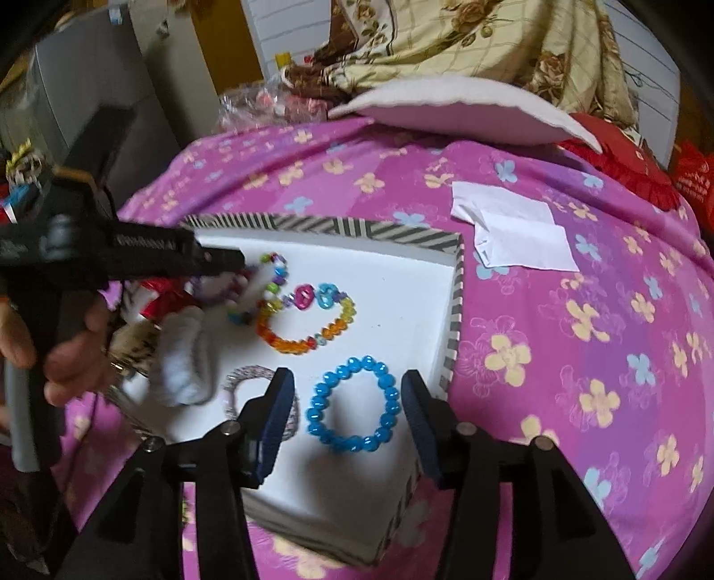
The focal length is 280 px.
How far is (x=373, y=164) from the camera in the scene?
14.38 inches

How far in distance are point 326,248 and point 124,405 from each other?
0.805 ft

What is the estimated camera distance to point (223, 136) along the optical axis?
26.37 inches

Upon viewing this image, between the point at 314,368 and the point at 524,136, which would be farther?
the point at 524,136

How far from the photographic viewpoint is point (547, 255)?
0.211 m

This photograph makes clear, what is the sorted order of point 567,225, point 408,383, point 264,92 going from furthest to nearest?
point 264,92 → point 567,225 → point 408,383

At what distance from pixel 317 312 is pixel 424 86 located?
392 millimetres

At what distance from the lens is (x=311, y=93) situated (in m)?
0.642

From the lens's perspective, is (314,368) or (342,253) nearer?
(314,368)

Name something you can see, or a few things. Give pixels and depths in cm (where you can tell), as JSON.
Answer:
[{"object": "blue bead bracelet", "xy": [353, 404]}, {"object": "striped tray", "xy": [453, 321], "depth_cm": 16.3}]

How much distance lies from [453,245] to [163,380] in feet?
0.807

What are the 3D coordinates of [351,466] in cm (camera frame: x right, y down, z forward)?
(0.5, 9.7, 14.4)

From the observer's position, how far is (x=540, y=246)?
0.708ft

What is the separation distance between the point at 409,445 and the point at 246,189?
0.419 m

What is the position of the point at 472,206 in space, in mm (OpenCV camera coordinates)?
(136, -105, 254)

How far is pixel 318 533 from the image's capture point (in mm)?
117

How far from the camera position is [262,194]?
37.1 cm

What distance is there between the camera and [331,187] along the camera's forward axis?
344 mm
